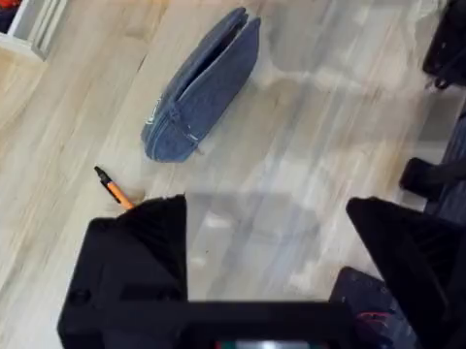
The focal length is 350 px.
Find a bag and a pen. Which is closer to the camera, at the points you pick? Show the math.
Bag: at (206, 83), depth ≈ 43.8 cm
Pen: at (107, 182), depth ≈ 50.9 cm
Depths: 43.8 < 50.9
Closer: bag
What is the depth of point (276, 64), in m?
0.521
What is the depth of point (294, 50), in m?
0.521
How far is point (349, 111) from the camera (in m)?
0.504
